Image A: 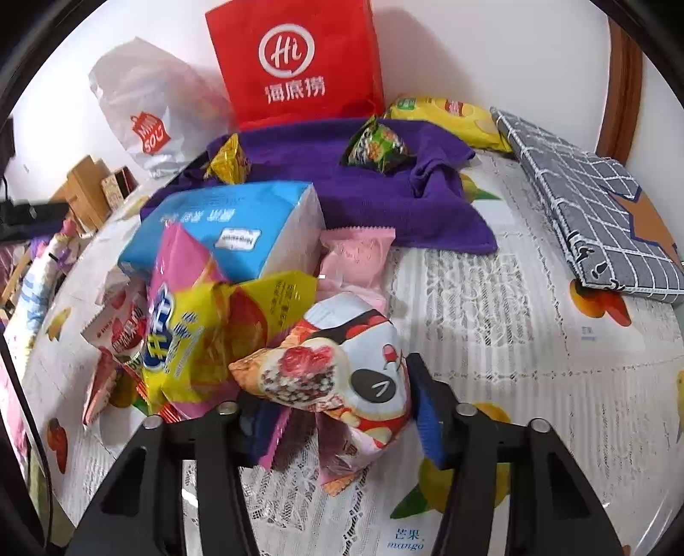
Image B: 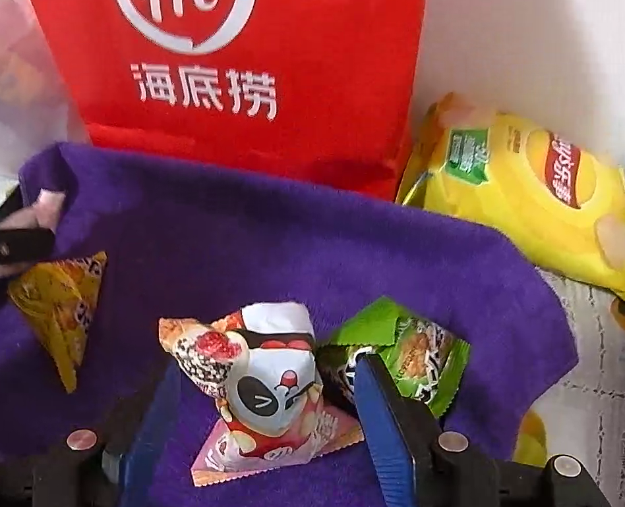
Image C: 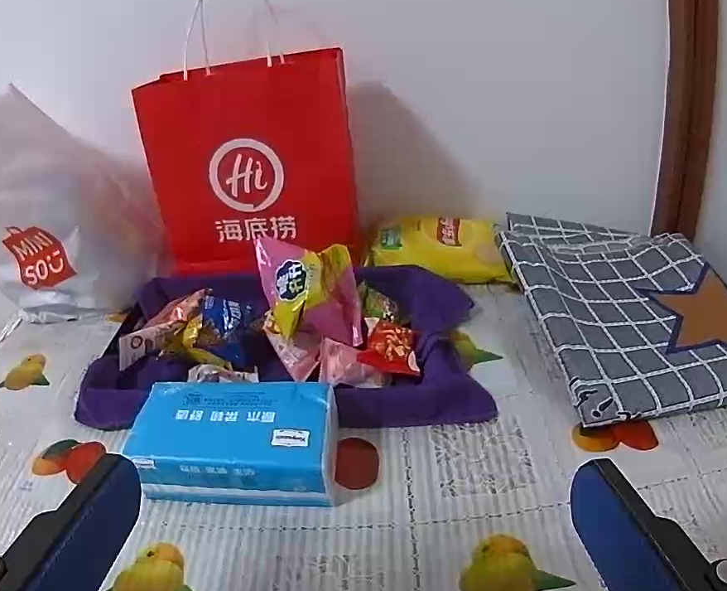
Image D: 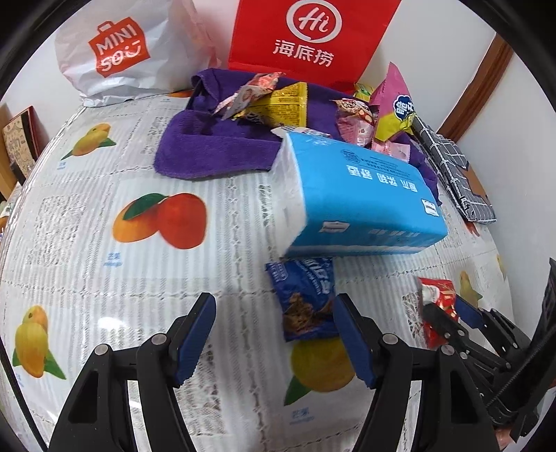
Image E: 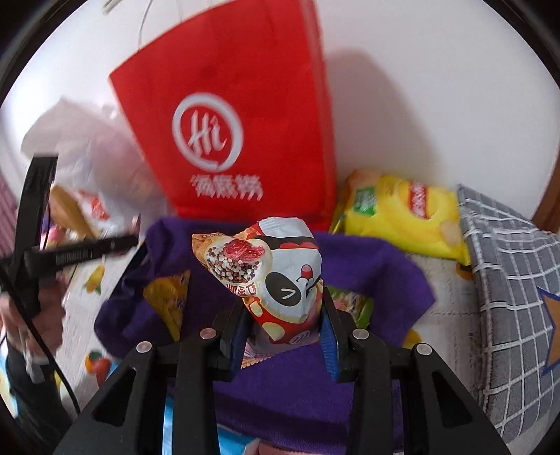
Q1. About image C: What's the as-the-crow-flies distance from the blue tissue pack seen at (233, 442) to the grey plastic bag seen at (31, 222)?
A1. Approx. 381 mm.

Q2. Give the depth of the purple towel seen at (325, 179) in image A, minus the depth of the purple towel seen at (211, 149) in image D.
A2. 105 mm.

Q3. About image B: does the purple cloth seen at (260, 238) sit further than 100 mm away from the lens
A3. Yes.

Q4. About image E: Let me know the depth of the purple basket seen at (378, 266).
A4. Approx. 204 mm.

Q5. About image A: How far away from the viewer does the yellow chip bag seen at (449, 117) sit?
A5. Approx. 290 mm.

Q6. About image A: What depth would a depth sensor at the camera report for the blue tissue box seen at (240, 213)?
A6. Approx. 147 mm.

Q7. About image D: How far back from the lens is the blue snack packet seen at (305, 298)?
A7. Approx. 135 mm.

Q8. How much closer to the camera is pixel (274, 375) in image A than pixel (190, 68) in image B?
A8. 118 mm.

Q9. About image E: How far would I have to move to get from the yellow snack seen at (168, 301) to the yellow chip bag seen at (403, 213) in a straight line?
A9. Approx. 279 mm.

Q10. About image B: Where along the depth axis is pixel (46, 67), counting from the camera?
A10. Approx. 244 mm.

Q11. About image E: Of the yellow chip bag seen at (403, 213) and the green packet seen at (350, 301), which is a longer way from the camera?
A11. The yellow chip bag.

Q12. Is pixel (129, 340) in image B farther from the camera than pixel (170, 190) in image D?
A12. Yes.

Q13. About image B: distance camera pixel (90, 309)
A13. Approx. 203 mm.

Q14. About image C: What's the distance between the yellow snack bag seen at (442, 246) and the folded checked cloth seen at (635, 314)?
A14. Approx. 241 mm.

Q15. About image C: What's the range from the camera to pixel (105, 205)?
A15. Approx. 551 mm.

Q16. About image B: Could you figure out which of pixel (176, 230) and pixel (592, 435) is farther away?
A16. Pixel (176, 230).

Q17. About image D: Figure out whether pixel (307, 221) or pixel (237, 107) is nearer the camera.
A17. Pixel (307, 221).

